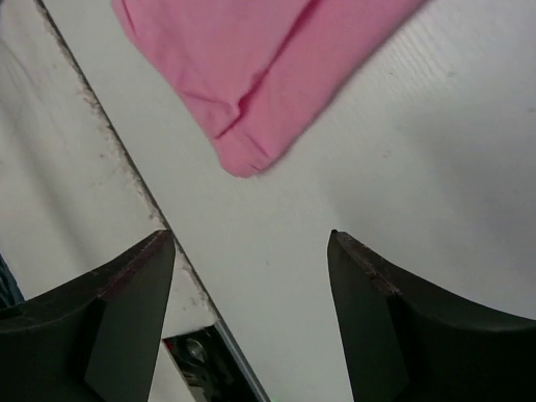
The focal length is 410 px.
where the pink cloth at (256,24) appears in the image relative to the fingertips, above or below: above
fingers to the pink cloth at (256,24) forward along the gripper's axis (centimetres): 14.0
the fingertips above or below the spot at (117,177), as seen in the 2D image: below
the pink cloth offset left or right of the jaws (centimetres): right: 0.3
